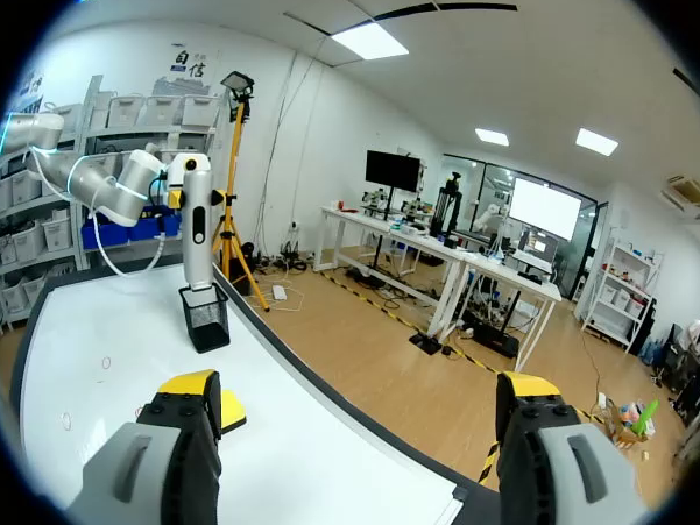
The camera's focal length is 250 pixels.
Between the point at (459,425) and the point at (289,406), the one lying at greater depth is the point at (459,425).
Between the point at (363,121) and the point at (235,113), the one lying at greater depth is the point at (363,121).
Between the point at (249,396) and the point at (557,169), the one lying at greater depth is the point at (557,169).
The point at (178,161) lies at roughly 34.3 cm from the camera.
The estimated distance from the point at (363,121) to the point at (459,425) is 379.5 cm.
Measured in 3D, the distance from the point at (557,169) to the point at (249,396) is 593.3 cm.
